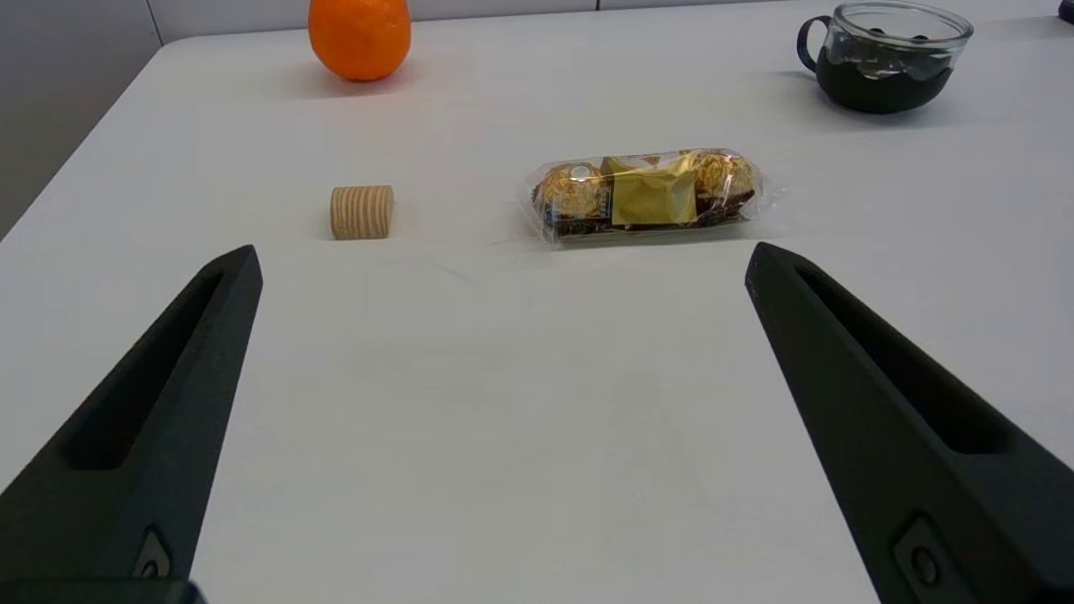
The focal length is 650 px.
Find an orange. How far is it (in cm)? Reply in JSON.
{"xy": [357, 17], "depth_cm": 44.3}
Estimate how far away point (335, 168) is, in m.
0.401
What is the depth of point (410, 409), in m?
0.258
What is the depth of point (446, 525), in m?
0.219
